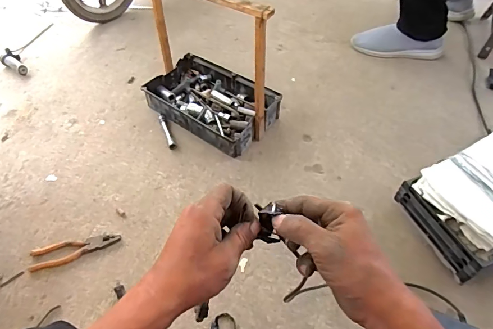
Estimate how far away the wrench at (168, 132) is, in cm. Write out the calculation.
Edge pixels: (160, 114), (174, 149)
Physical size across the line of sight ≈ 10.4 cm
Size in pixels = √((174 − 160)² + (149 − 114)²) = 38 px
Focal length ≈ 360 px
Distance = focal length × physical size ÷ size in pixels = 360 × 10.4 ÷ 38 = 98.5 cm
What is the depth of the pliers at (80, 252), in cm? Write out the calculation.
Edge pixels: (30, 265), (120, 240)
Physical size across the line of sight ≈ 20.2 cm
Size in pixels = √((120 − 30)² + (265 − 240)²) = 93 px
Distance = focal length × physical size ÷ size in pixels = 360 × 20.2 ÷ 93 = 78.2 cm
